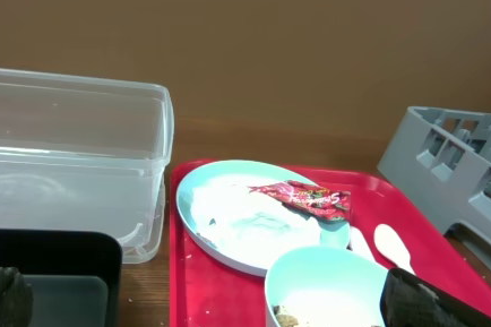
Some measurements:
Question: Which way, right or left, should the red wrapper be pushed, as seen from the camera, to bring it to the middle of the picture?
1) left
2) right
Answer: 1

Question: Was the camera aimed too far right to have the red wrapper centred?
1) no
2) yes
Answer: 1

